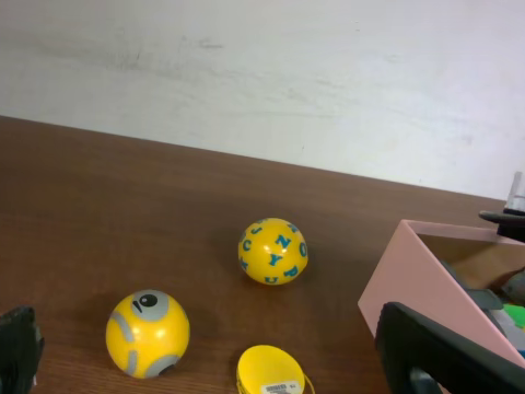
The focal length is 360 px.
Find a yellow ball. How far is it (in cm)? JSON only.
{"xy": [272, 250], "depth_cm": 32.1}
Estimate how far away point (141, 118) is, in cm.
59.7
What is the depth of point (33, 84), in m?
0.580
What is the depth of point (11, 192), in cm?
42.3
